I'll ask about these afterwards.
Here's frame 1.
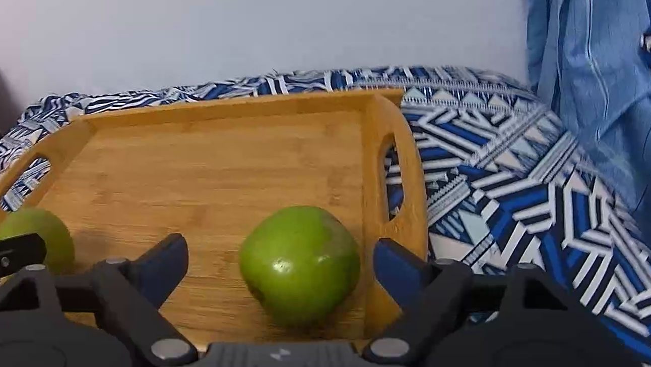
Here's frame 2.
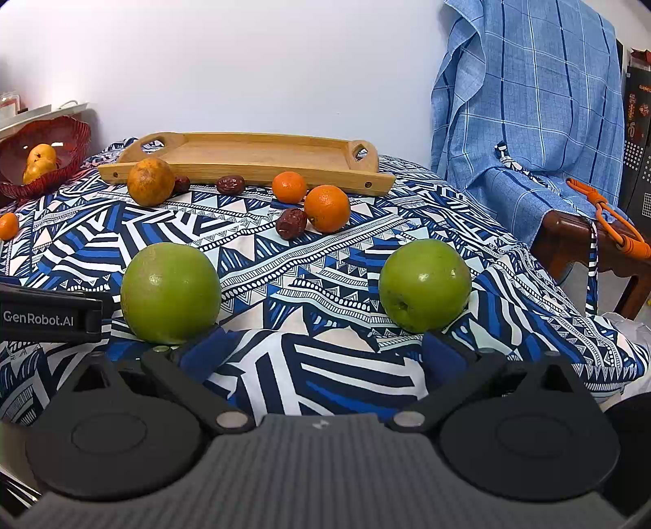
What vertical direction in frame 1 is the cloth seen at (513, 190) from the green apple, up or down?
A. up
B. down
A. up
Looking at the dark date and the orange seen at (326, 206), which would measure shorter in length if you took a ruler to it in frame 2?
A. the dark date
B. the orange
A. the dark date
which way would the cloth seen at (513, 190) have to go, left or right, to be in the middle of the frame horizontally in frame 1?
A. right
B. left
B. left
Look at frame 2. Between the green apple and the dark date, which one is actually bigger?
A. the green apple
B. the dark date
A. the green apple
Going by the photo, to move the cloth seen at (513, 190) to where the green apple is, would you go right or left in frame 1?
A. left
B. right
A. left
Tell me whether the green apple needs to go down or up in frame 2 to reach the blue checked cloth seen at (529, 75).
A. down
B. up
B. up
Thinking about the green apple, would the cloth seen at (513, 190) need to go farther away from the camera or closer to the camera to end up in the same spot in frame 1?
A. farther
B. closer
B. closer
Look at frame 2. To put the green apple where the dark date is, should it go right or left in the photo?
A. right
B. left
B. left
